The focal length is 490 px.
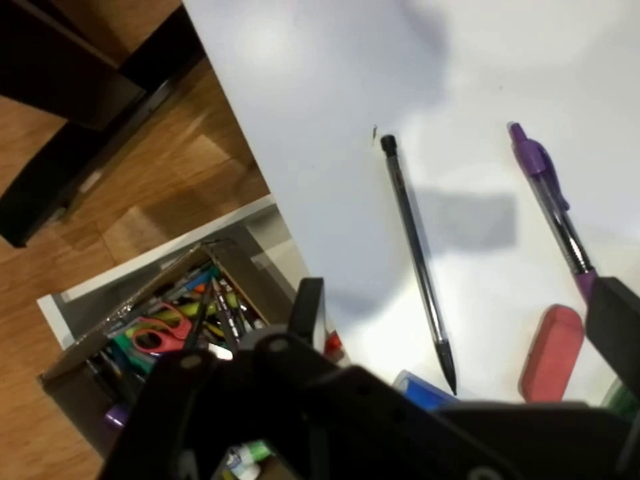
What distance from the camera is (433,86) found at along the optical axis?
0.260 m

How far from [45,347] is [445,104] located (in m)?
1.076

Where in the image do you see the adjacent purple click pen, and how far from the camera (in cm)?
[535,163], 25.0 cm

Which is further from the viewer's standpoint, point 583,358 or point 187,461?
point 583,358

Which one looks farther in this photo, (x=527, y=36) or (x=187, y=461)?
(x=527, y=36)

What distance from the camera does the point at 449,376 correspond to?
26.7 cm

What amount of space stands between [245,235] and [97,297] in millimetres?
186

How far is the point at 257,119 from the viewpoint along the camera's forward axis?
0.872 ft

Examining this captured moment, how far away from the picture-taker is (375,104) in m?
0.262

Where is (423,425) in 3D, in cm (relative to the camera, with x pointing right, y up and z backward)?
(1.7, -3.1, -8.0)

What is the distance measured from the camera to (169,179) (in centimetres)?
103.9

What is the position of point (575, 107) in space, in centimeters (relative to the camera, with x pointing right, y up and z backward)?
(14.0, 7.3, -25.6)

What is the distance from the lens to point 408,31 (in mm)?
258

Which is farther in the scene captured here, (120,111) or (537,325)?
(120,111)

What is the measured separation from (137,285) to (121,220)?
496 millimetres

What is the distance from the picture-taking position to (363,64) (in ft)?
0.855

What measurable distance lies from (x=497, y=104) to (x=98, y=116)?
73.1 cm

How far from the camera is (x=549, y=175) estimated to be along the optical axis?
254mm

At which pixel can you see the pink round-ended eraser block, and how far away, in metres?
[552,359], 0.261 metres
